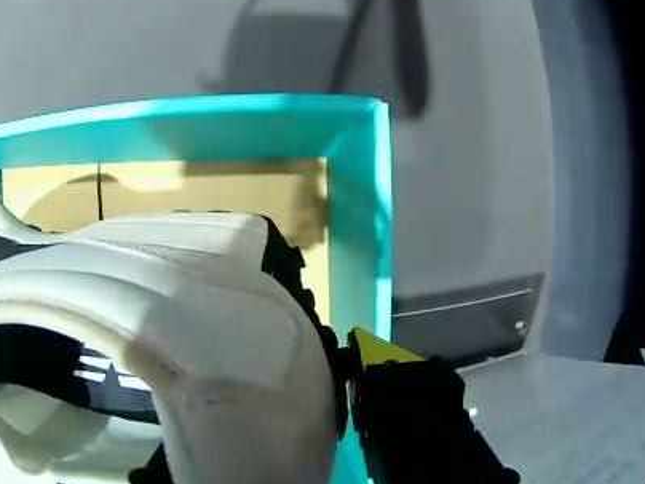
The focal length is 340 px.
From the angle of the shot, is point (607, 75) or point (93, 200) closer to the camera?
point (93, 200)

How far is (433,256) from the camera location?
33.0 centimetres

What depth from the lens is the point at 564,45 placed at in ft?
3.622

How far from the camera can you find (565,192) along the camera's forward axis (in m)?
1.218

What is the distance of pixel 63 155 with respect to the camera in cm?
20.6

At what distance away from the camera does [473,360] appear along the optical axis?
364 mm

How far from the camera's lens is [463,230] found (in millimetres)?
331

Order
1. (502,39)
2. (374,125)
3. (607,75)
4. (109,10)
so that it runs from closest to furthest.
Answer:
(374,125) → (109,10) → (502,39) → (607,75)

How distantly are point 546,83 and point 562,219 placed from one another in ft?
3.980

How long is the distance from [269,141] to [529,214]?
0.309 metres

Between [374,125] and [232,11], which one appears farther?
[232,11]

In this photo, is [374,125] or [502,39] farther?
[502,39]

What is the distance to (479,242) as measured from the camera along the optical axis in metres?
0.337

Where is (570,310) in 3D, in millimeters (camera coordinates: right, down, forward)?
(1234, 383, 1342)

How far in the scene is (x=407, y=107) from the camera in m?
0.300

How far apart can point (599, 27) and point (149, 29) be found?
2.179 meters

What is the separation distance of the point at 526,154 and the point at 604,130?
1.558 meters

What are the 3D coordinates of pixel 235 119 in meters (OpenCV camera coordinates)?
(-0.045, -0.062, 0.162)

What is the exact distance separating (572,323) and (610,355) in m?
0.631

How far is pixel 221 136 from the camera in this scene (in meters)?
0.198

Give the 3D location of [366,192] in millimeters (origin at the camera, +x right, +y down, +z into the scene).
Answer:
(24, -27, 184)

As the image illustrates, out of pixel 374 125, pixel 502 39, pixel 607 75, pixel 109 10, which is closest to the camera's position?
pixel 374 125

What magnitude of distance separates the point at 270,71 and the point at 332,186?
0.400ft
